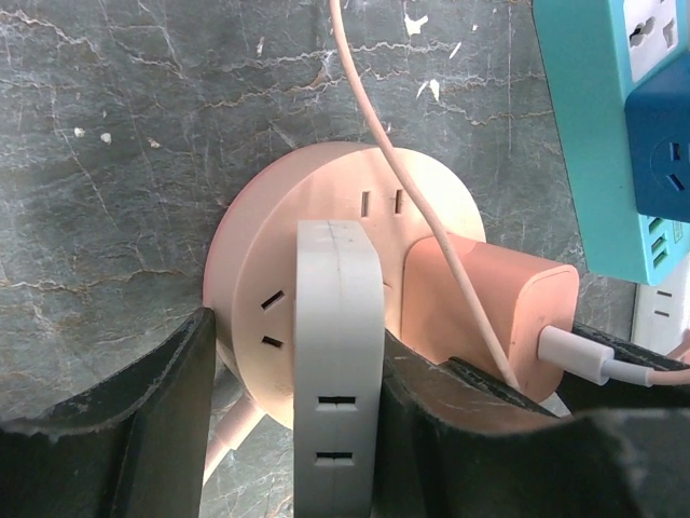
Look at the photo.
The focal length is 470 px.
Operator: Suppose the image is rotated 180 degrees. Which of the teal strip at (588,162) or the adapter at (336,345) would end up nearer the bottom edge?
Robot: the teal strip
Operator: If a person has spotted the teal strip at (588,162), is looking rightward in the picture the right advice for finding the round socket at (307,182)?
Robot: no
Operator: Viewed upside down, would the round socket at (307,182) look lower in the photo than the adapter at (336,345)?
Robot: yes
Operator: Sweeping your eyes left to right across the picture, which one do you see second, the round socket at (307,182) or the plug at (437,305)?
Robot: the plug
Operator: A person stands in front of the camera, facing it. Which of their hands, left or right, is nearer to the power strip at (593,130)?
Robot: left
Operator: One statement says the teal strip at (588,162) is right of the image centre; another says it is left. Which should be accepted, the second or the first?
Robot: the first
